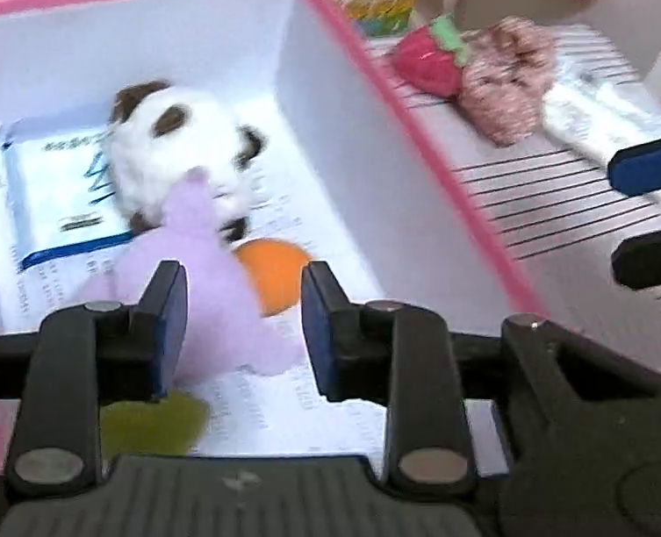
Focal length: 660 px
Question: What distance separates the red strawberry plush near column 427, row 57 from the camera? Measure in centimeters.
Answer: 45.2

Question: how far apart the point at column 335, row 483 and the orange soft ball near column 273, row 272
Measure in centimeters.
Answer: 26.2

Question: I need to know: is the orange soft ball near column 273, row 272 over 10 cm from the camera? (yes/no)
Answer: Yes.

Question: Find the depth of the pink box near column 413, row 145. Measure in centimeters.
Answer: 30.2

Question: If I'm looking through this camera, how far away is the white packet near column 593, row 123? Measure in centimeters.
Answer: 47.5

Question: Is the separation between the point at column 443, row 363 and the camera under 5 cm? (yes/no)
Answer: No.

